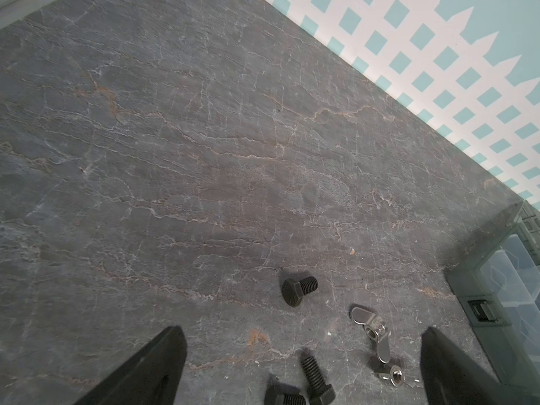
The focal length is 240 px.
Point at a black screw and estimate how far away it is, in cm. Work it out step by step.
Position in the image: (279, 403)
Edge pixels: (264, 402), (303, 396)
Size in pixels = sqrt((303 - 264)**2 + (402 - 396)**2) = 39 px
Real size ~ 3.2 cm
Depth = focal length * real size / size in pixels = 240 * 3.2 / 39 = 19.7 cm
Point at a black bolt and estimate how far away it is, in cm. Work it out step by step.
Position in the image: (293, 289)
Edge pixels: (284, 299), (309, 276)
Size in pixels = sqrt((309 - 284)**2 + (299 - 276)**2) = 34 px
Real size ~ 3.1 cm
Depth = focal length * real size / size in pixels = 240 * 3.1 / 34 = 21.9 cm
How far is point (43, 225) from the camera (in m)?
0.173
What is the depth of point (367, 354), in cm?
24.8
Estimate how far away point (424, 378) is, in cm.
9.0
